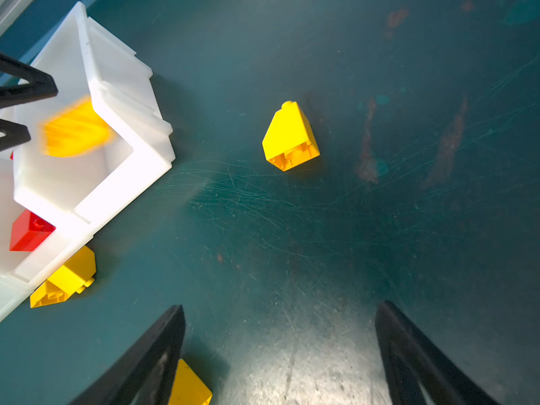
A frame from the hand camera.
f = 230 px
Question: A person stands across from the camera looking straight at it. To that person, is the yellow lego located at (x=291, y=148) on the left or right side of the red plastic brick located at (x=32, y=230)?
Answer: left

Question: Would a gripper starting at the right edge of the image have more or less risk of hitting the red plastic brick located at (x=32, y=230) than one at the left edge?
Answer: less

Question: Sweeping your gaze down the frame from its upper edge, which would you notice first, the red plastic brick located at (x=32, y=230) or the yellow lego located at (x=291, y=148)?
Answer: the yellow lego

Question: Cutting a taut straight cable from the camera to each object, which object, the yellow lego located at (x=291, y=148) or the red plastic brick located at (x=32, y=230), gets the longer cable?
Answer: the red plastic brick

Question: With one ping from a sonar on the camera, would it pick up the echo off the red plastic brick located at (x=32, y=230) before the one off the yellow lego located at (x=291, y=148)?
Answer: no

